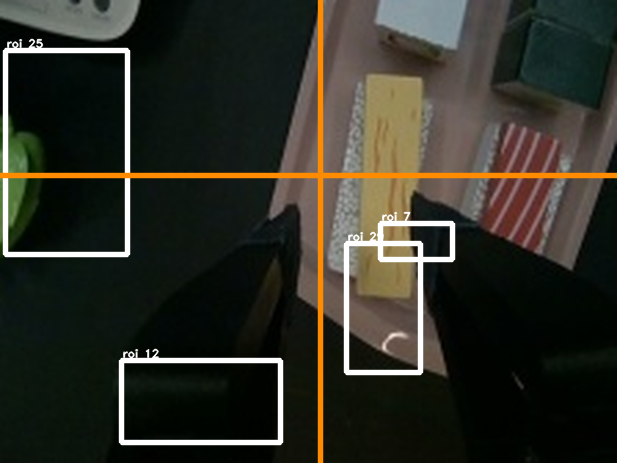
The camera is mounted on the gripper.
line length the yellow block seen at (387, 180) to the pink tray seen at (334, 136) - 4.2 cm.
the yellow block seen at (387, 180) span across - 2.4 cm.
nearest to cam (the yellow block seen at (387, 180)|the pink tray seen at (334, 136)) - The yellow block.
